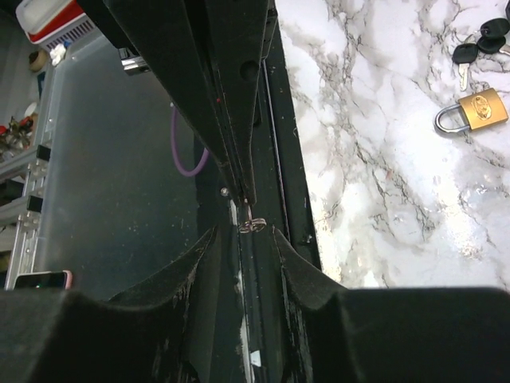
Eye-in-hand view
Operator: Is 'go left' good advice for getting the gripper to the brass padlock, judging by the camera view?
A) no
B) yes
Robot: A)
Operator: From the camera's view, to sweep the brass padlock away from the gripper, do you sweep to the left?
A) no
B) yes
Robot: A)
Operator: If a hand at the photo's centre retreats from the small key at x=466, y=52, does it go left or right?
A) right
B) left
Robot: B)
